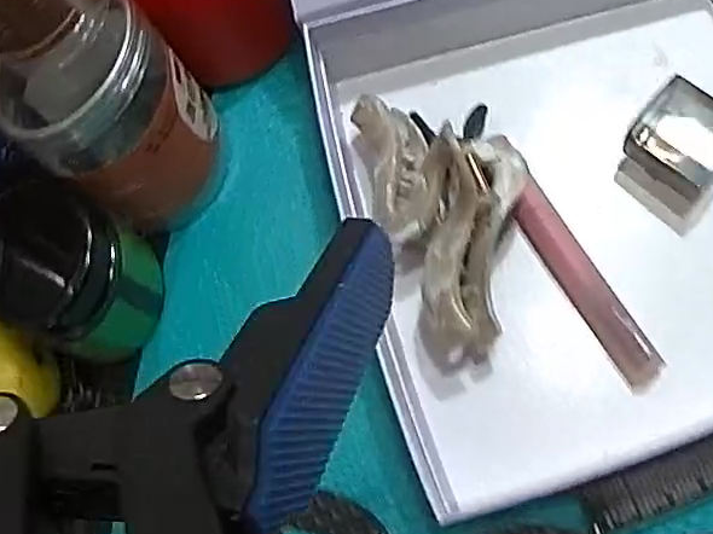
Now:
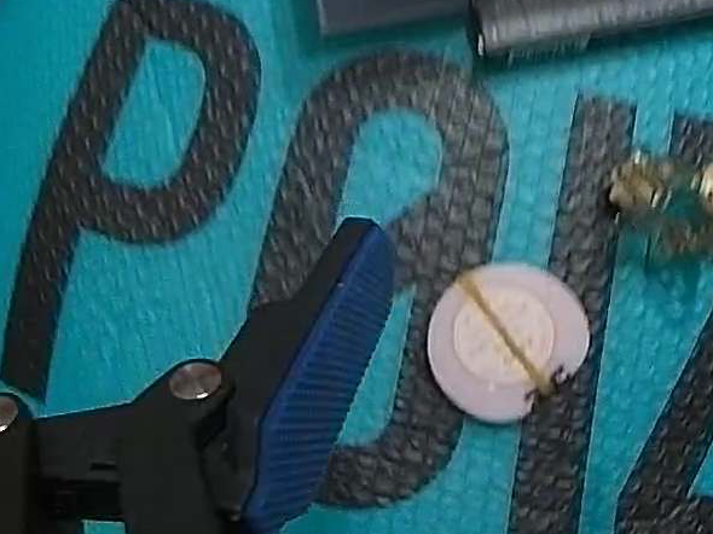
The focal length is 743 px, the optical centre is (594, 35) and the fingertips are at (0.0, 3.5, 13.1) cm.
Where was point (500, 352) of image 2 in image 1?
out of view
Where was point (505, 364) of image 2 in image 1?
out of view
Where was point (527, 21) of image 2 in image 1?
[634, 499]
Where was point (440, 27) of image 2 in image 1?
[557, 502]
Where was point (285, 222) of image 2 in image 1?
out of view
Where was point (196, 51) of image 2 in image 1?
out of view
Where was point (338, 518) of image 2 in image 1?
out of view
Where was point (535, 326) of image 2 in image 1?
out of view
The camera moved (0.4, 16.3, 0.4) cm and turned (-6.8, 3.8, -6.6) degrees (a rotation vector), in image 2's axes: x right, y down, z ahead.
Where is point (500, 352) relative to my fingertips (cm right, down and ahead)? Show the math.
Match in image 1: out of view, so can't triangulate
Depth by eye ≈ 23.1 cm
Right of the camera ≈ -3.2 cm
Down from the camera ≈ 10.6 cm
From the fingertips = (right, down, depth) − fingertips = (-3.2, 10.6, 23.1) − (0.0, 3.5, 13.1) = (-3.2, 7.1, 10.0) cm
Is that point where the fingertips would close? no
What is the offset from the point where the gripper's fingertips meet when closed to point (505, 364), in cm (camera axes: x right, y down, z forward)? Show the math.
Match in image 1: out of view, so can't triangulate
Depth by eye ≈ 22.9 cm
Right of the camera ≈ -3.0 cm
Down from the camera ≈ 10.9 cm
From the fingertips = (right, down, depth) − fingertips = (-3.0, 10.9, 22.9) − (0.0, 3.5, 13.1) = (-3.0, 7.4, 9.8) cm
Is that point where the fingertips would close? no
